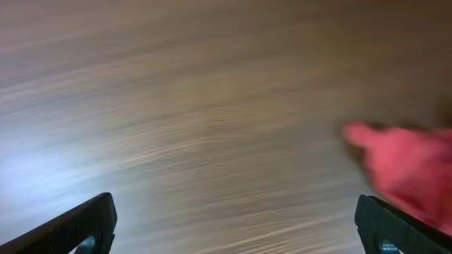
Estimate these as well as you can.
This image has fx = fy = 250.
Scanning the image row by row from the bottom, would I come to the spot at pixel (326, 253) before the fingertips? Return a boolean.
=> true
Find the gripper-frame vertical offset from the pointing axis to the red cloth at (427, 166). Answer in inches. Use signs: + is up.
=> -4.2
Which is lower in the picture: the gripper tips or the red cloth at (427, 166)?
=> the gripper tips
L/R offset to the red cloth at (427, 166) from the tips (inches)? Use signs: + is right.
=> 8.6
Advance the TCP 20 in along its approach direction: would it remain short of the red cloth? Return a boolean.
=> false
